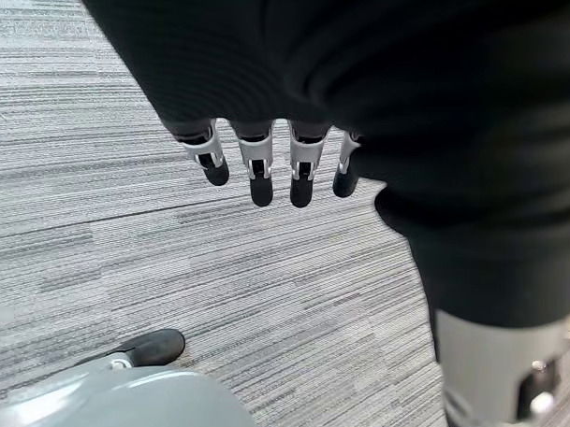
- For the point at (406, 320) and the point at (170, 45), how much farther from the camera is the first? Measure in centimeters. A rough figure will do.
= 62
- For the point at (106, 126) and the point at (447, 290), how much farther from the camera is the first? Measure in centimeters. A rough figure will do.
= 49
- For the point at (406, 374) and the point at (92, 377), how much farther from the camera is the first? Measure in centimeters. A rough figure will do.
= 44
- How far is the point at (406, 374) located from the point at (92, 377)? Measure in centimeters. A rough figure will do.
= 65
